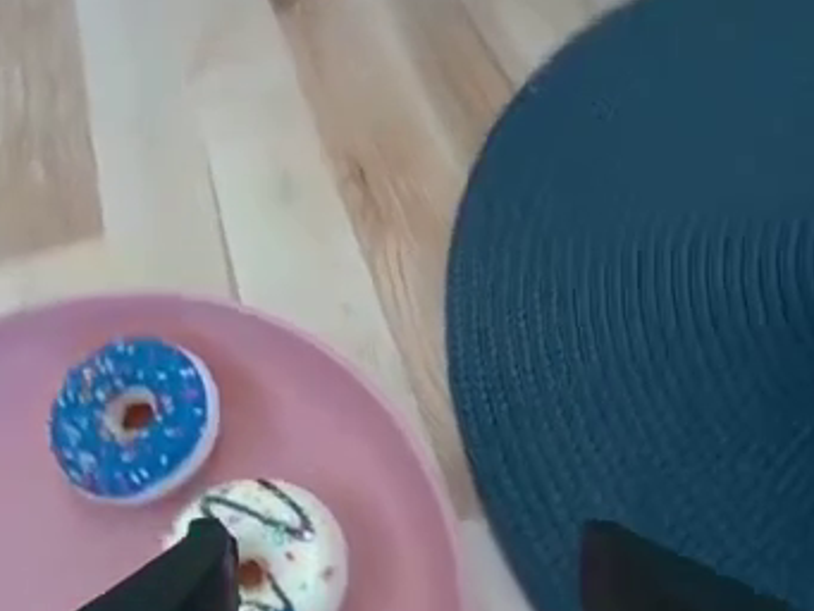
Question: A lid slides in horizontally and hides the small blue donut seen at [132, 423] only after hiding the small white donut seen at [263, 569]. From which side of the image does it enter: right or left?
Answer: Right

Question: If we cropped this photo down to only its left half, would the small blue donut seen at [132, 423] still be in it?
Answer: Yes

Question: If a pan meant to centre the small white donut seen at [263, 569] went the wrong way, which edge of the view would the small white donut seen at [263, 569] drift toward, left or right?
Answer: Left

